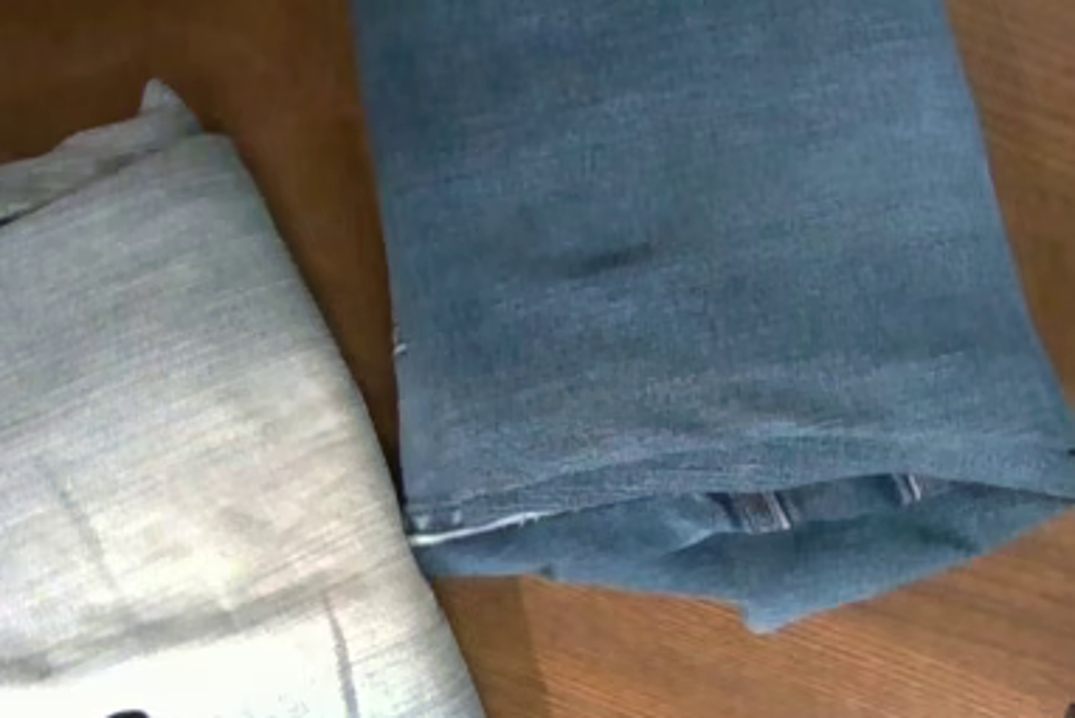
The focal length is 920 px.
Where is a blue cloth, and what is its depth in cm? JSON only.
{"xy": [735, 409], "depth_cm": 24.5}
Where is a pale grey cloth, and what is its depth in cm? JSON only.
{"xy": [111, 519], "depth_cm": 26.4}
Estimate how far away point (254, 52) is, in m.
0.329
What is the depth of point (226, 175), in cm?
28.2
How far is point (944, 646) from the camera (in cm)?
30.1
